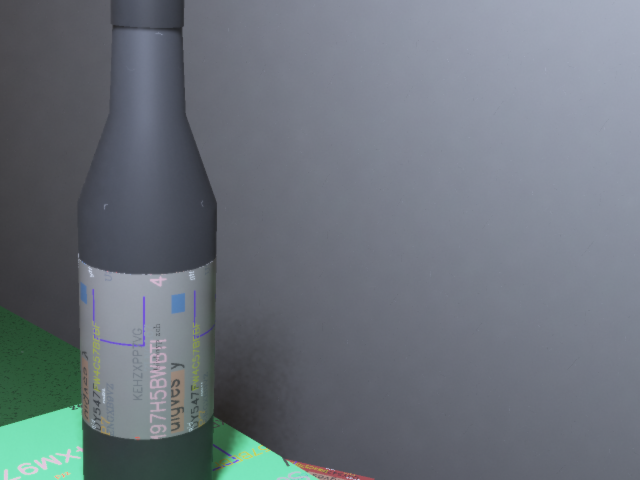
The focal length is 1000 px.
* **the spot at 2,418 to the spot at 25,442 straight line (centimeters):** 22.0
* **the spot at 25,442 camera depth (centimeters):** 51.0
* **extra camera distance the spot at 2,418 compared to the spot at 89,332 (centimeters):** 28.4
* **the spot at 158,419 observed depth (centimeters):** 43.3
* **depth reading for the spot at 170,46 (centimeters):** 40.8
